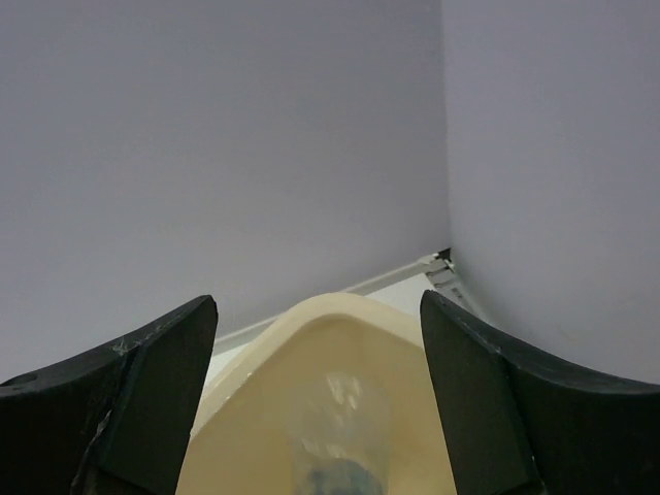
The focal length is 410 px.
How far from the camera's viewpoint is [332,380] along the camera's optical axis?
346 mm

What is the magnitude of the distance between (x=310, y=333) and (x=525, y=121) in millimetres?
289

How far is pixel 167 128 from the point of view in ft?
1.476

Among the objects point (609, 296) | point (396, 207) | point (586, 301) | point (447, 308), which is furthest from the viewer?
point (396, 207)

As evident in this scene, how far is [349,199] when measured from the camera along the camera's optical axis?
579 mm

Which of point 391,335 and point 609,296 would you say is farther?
point 609,296

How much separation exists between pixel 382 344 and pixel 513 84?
0.279 m

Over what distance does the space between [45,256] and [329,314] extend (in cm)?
39.9

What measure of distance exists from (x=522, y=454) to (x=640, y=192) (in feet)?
1.016

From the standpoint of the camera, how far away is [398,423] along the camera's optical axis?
0.356 metres

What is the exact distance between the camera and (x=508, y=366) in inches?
3.18

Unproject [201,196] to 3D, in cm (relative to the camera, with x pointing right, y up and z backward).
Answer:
(-16.3, 6.8, -51.1)

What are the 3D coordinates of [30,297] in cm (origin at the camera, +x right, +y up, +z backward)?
(-39.2, -6.1, -52.4)

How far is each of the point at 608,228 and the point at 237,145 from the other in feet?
1.280

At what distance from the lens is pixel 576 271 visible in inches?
15.73

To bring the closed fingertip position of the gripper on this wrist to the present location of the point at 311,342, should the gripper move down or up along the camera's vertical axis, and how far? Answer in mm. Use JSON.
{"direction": "down", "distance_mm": 52}

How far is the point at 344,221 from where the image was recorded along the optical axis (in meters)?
0.600

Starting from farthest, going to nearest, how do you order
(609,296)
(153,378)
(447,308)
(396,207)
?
(396,207)
(609,296)
(447,308)
(153,378)

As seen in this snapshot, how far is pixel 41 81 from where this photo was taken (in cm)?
39.0

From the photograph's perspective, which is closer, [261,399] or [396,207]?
[261,399]

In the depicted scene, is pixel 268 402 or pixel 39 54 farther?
pixel 39 54

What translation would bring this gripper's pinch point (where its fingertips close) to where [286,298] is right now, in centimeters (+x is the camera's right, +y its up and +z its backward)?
(-6.9, -5.8, -51.1)

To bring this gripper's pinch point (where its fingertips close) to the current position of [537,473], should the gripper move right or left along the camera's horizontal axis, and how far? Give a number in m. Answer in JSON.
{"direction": "right", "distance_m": 0.040}

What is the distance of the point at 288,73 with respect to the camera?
0.453m

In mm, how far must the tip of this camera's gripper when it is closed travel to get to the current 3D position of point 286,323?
162

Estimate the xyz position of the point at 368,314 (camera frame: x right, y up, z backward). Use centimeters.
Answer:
(2.7, -4.7, -30.0)

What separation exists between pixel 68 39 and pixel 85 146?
4.16 inches
